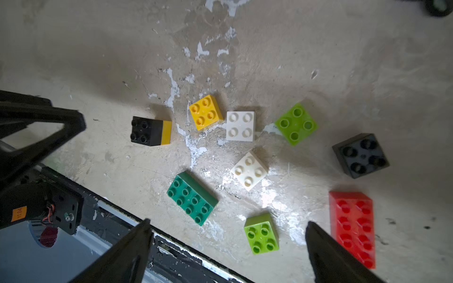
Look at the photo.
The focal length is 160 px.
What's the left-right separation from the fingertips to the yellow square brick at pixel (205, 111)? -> left 2.6 centimeters
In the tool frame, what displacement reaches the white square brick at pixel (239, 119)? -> right 1.5 centimeters, up 2.6 centimeters, forward 11.3 centimeters
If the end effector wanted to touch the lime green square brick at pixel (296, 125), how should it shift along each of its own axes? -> right 7.3 centimeters, up 2.7 centimeters, forward 9.4 centimeters
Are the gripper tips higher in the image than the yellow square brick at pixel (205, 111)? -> no
